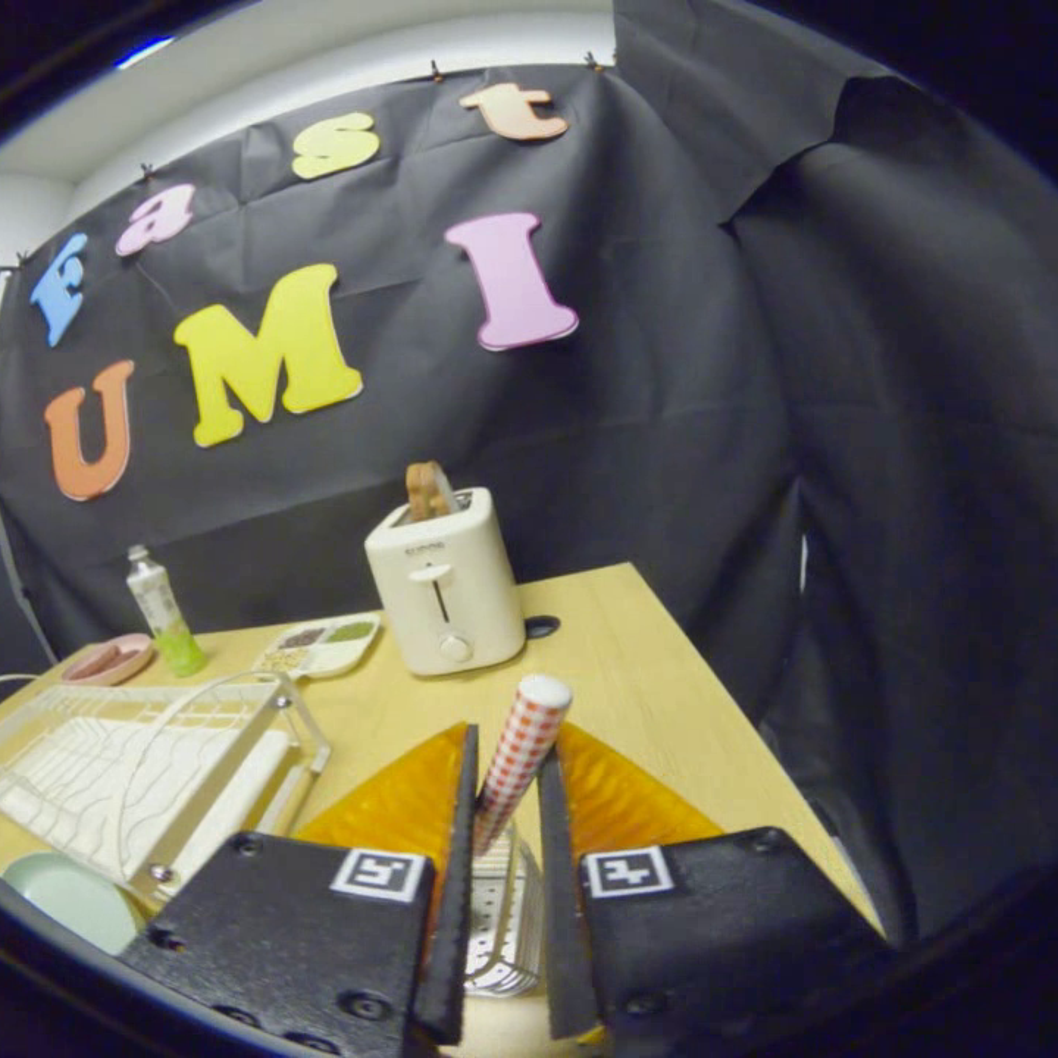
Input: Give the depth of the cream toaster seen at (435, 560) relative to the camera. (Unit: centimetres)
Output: Somewhere near 41.1 centimetres.
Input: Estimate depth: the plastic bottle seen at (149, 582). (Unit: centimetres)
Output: I'd estimate 49.2 centimetres.
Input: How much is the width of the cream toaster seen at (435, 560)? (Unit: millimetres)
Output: About 124 millimetres.
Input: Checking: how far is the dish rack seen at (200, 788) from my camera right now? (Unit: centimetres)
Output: I'd estimate 18.0 centimetres.
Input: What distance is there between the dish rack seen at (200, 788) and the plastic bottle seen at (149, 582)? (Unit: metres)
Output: Around 0.452 metres, point to point.
